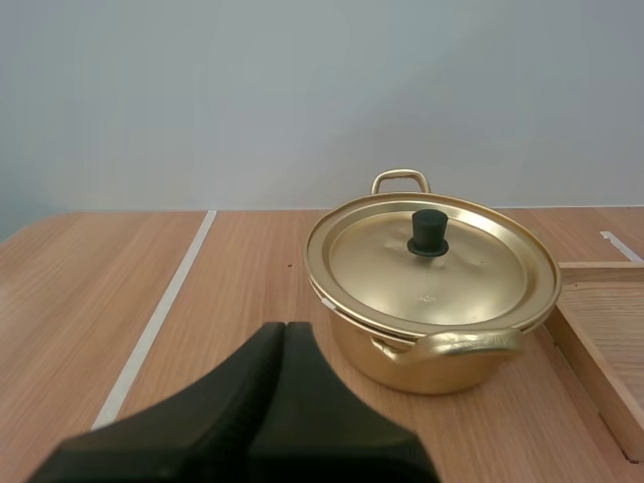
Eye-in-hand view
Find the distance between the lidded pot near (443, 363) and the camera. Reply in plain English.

8.7 inches.

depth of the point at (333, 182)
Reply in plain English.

It's roughly 18.3 inches from the lens.

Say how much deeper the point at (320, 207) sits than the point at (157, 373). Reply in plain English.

8.3 inches farther.

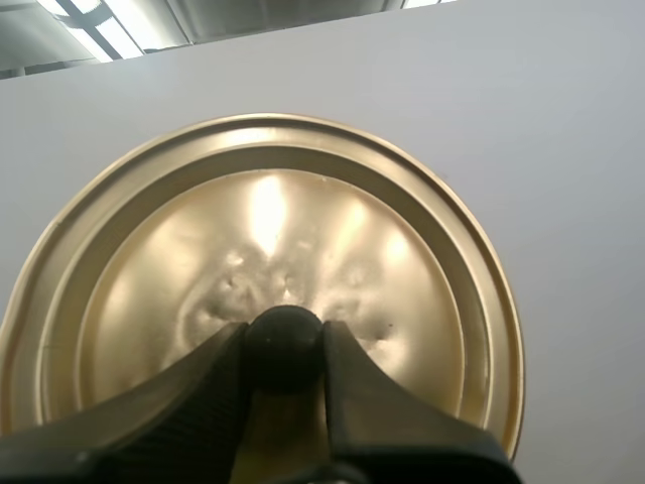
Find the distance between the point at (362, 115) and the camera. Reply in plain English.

15.0 inches.

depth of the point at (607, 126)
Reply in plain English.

It's roughly 15.0 inches from the lens.

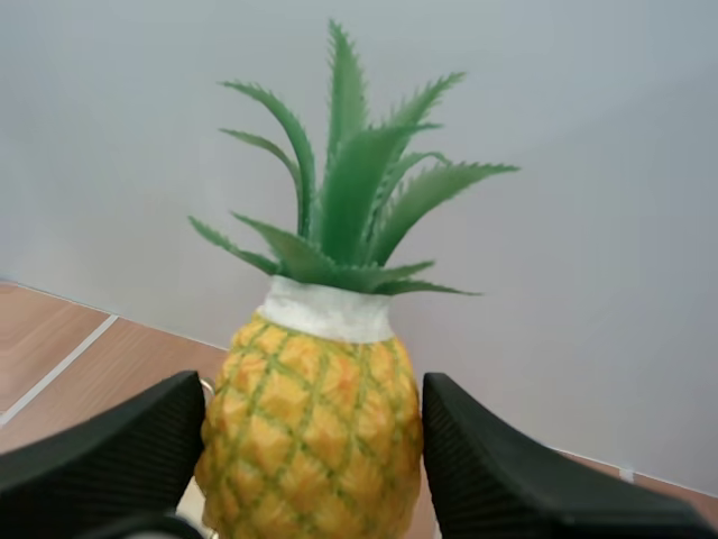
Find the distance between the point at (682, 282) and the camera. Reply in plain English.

11.0 inches.

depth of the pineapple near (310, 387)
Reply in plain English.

It's roughly 3.7 inches from the lens.

